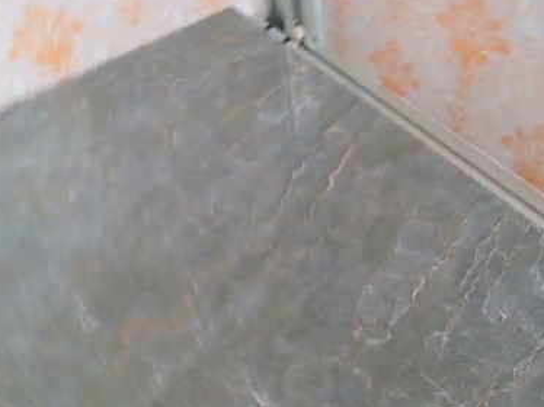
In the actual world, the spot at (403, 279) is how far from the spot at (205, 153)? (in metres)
Around 0.159 m
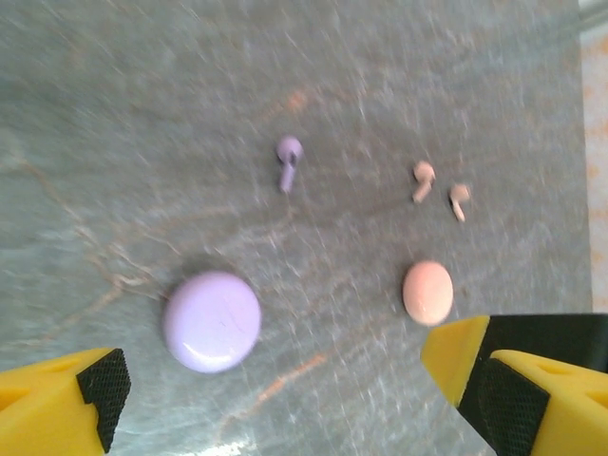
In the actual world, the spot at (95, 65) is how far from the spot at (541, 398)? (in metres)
Around 0.207 m
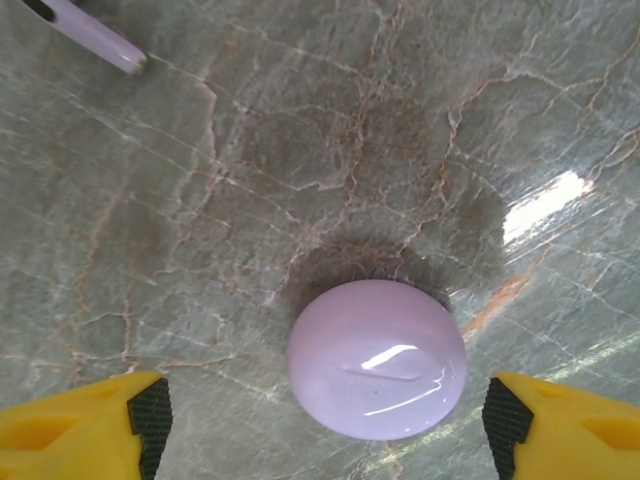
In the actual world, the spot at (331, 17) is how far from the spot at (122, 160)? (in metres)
Around 0.064 m
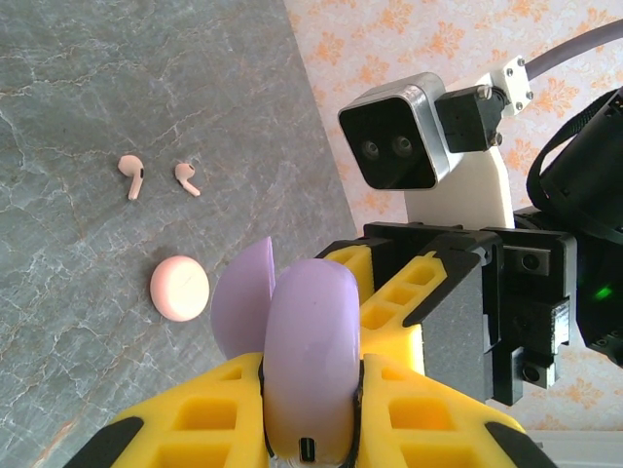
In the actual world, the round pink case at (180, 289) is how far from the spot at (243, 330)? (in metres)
Around 0.198 m
